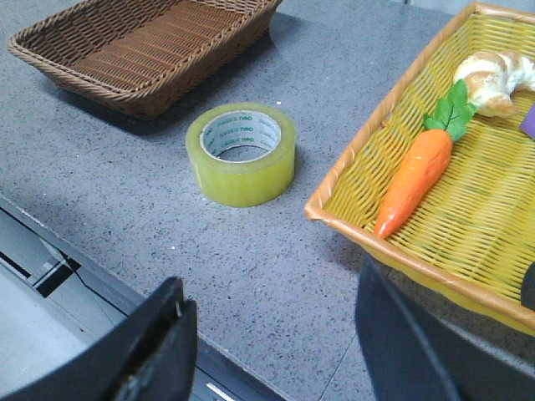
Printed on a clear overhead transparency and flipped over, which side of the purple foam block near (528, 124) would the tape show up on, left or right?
right
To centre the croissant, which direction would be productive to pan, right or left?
right
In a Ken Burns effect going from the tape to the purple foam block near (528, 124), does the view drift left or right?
right
